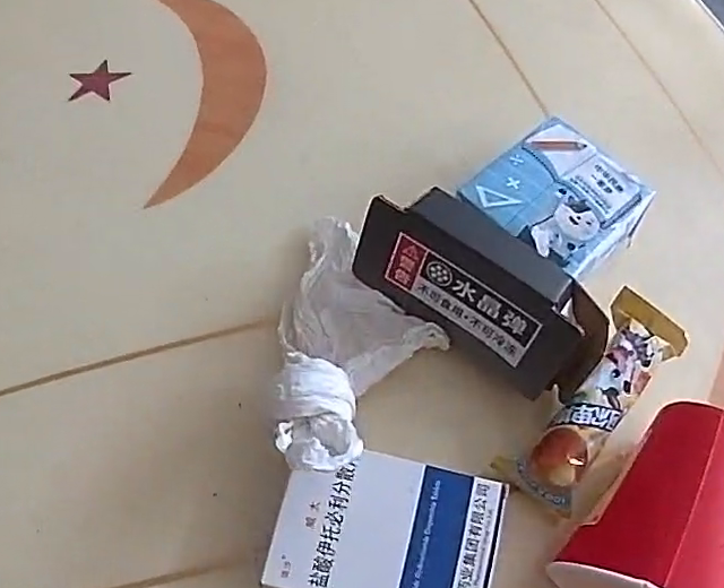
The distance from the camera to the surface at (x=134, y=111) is 37 cm.
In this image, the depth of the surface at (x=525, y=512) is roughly 28 cm.
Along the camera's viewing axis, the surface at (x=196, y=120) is 37 cm out.
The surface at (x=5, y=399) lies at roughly 28 cm from the camera.
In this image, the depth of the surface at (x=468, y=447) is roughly 29 cm.
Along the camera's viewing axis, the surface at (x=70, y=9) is 42 cm out.
